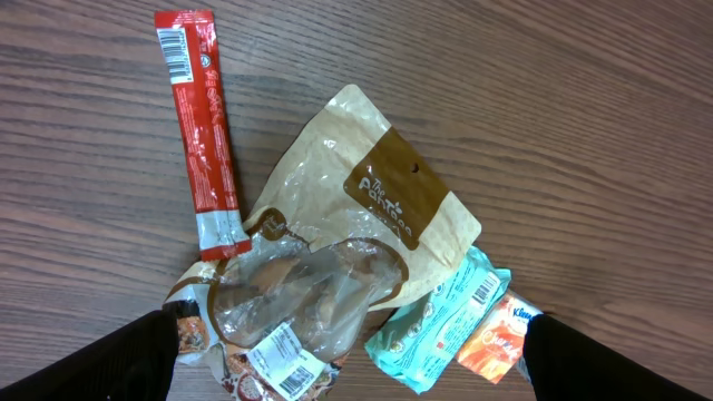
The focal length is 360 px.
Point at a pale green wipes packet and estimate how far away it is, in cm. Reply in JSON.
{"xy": [414, 345], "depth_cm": 28.5}
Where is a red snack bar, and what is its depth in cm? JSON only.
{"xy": [184, 27], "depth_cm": 21.8}
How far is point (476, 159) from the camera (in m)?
0.287
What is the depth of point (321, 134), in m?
0.248
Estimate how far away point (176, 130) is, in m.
0.236
